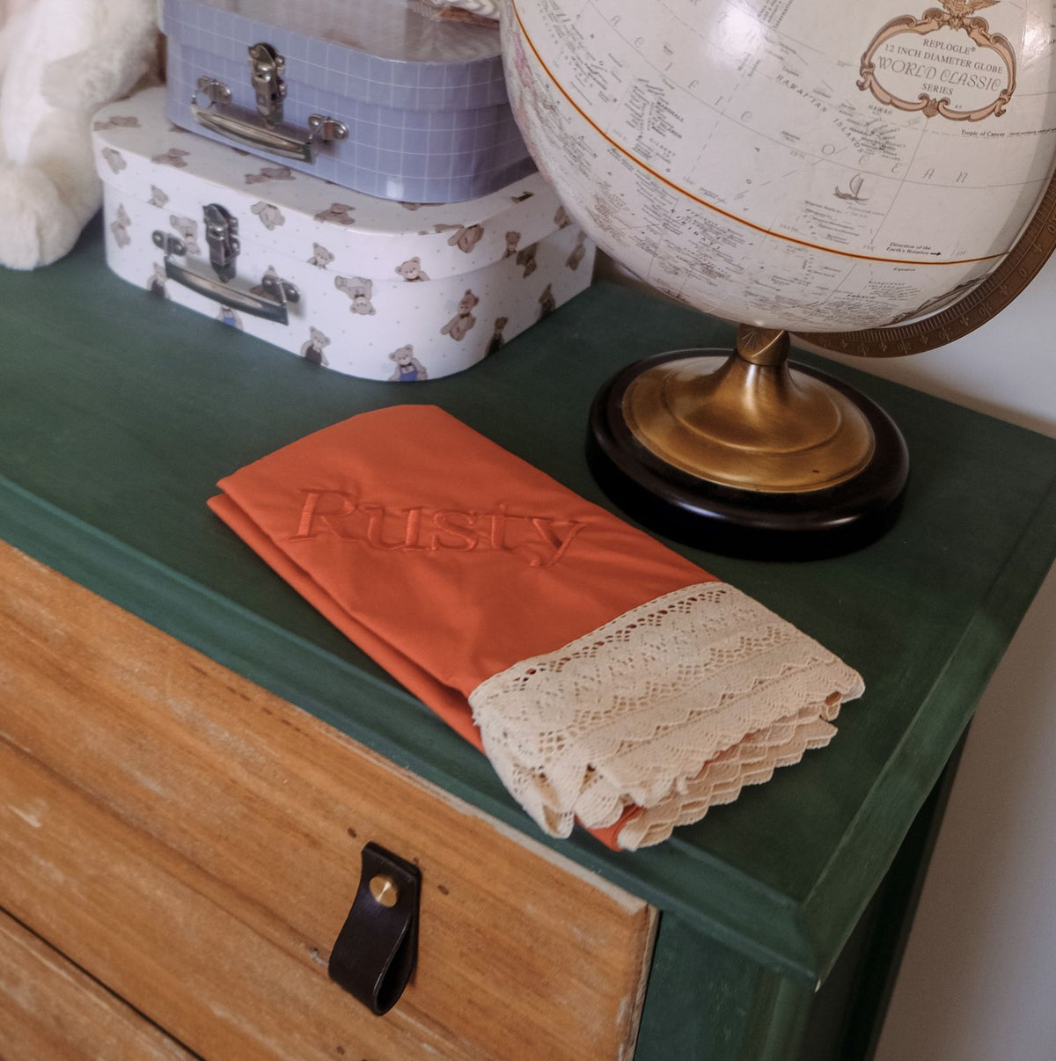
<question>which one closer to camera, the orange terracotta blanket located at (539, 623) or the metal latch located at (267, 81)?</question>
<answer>The orange terracotta blanket</answer>
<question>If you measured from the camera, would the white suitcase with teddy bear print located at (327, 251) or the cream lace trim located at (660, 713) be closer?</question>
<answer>The cream lace trim</answer>
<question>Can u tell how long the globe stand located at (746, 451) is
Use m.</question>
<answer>Roughly 0.171 m</answer>
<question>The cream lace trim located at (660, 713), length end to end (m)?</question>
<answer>Roughly 0.163 m</answer>
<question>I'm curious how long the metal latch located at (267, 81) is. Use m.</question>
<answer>Roughly 0.049 m</answer>
